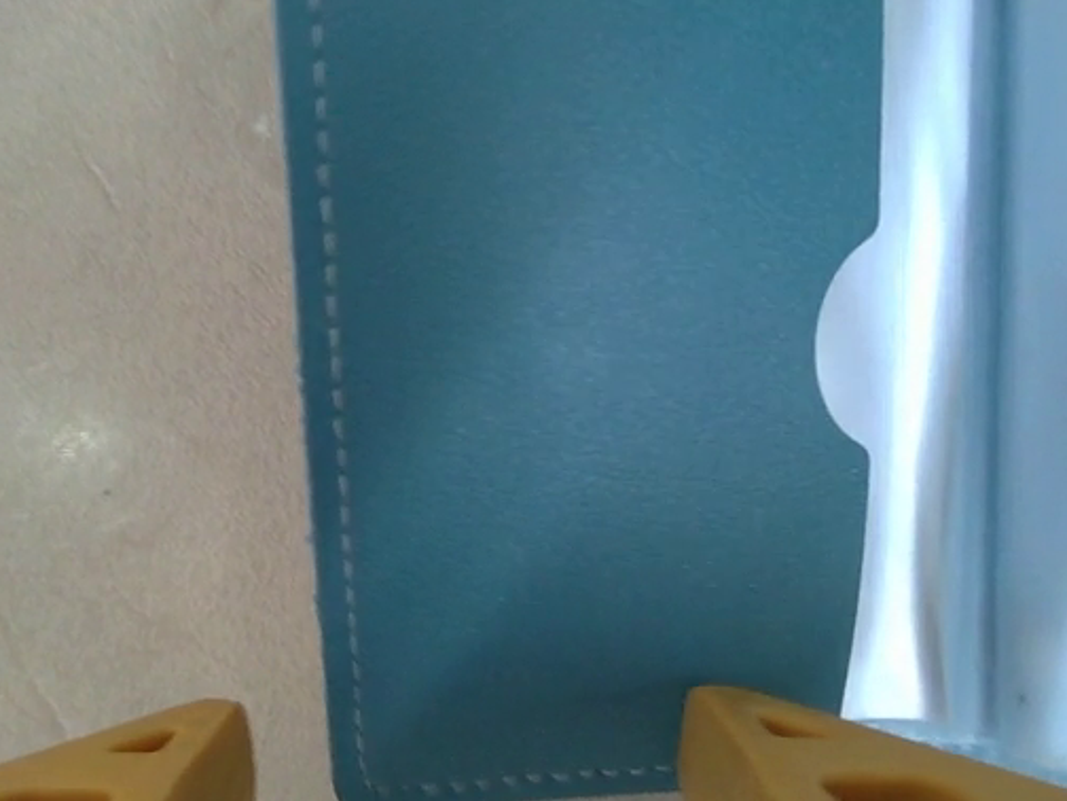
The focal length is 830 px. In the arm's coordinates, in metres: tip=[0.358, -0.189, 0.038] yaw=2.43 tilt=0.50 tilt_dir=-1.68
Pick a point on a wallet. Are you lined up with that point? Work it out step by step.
Wallet: pixel (585, 147)
Going straight down, the gripper lands at: (483, 697)
Error right in the image ≈ 0.013 m
Error up in the image ≈ 0.066 m
Image right, in the arm's axes = (cos(yaw), sin(yaw)) = (cos(2.43), sin(2.43)) = (-0.757, 0.653)
Image up, in the arm's axes = (-sin(yaw), cos(yaw)) = (-0.653, -0.757)
Move = error right · image right + error up · image up = 0.013 · (-0.757, 0.653) + 0.066 · (-0.653, -0.757) = (-0.053, -0.041) m
New position = tip + move = (0.358, -0.189) + (-0.053, -0.041) = (0.305, -0.230) m
Length of the move = √((-0.053)² + (-0.041)²) = 0.067 m
Lined up (within 0.02 m)? 0.067 ≥ 0.02, so no
